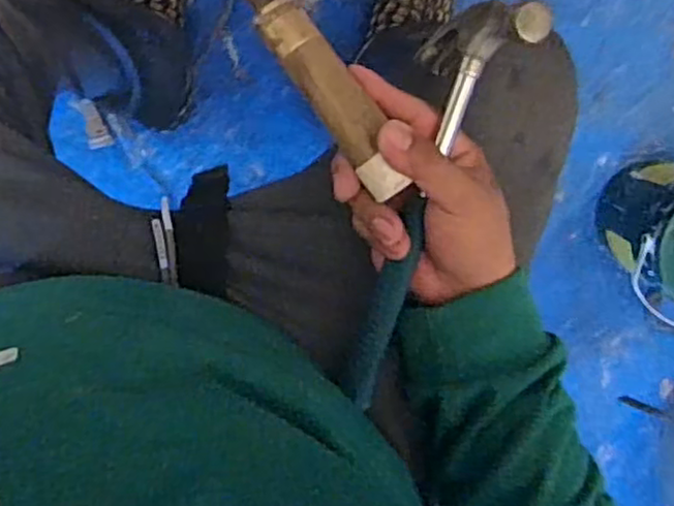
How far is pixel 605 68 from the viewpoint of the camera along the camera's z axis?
98.7cm

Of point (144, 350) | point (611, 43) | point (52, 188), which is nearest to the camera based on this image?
point (144, 350)

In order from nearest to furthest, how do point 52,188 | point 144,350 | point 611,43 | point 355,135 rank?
point 144,350 → point 355,135 → point 52,188 → point 611,43

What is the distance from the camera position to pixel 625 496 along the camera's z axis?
3.680 feet

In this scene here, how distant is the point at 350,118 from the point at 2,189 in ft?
0.751

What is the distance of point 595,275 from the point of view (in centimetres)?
106.3

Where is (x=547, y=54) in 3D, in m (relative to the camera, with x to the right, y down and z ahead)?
(0.144, -0.136, 0.473)

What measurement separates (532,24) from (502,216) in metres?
0.111

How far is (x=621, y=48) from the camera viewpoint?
974mm

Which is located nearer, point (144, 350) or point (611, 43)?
point (144, 350)

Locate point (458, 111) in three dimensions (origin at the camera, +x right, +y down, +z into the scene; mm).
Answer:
(71, -83, 408)

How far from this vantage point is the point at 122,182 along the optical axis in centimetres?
99.0

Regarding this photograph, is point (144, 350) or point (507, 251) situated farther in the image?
point (507, 251)

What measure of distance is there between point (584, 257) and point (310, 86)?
2.441ft

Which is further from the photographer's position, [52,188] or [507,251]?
[52,188]

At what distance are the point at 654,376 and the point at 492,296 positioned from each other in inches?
29.59

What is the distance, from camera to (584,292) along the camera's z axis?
1.031 m

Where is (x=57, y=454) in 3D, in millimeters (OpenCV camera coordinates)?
(-103, 73, 281)

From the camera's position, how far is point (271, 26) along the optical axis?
395 millimetres

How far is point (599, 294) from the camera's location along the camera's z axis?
3.447ft

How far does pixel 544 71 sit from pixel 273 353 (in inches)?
10.44

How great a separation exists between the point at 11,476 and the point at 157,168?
75.6cm

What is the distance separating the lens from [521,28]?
0.361 meters
